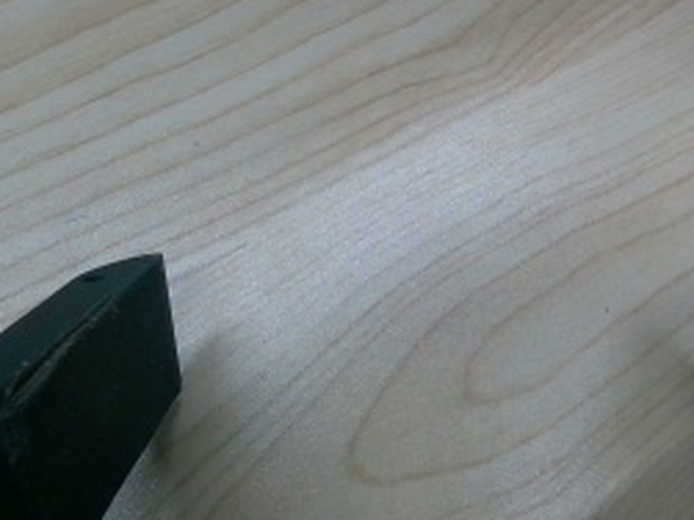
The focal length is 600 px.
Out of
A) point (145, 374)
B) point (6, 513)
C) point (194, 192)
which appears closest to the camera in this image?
point (6, 513)

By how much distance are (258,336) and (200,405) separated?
1.5 cm

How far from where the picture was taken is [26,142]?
5.28 inches

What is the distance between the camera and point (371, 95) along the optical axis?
0.136 metres

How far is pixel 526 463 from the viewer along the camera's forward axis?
9.6 centimetres

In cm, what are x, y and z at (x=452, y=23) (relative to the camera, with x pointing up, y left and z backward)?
(5.7, -2.6, -14.6)

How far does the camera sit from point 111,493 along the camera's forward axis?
0.077 meters

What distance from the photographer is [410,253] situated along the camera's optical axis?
11.6cm

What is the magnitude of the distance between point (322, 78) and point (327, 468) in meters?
0.086

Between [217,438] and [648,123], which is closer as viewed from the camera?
[217,438]

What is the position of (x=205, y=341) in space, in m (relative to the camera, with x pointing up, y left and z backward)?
(-0.015, 0.025, -0.110)

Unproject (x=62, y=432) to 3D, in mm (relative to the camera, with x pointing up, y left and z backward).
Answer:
(-19, 32, -69)

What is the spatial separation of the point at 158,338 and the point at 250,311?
2.5 cm

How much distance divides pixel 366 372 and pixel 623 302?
0.050 meters

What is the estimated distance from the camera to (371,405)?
0.337 ft

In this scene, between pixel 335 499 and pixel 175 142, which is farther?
pixel 175 142

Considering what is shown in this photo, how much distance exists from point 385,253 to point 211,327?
3.5 cm

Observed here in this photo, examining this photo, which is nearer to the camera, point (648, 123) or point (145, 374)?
point (145, 374)

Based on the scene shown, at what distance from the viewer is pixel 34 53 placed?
0.480ft

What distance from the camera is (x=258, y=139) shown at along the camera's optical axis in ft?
0.431

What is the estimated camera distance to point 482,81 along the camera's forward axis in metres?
0.136

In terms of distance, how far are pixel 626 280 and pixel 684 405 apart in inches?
0.98

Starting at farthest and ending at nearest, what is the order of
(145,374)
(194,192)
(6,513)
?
(194,192)
(145,374)
(6,513)
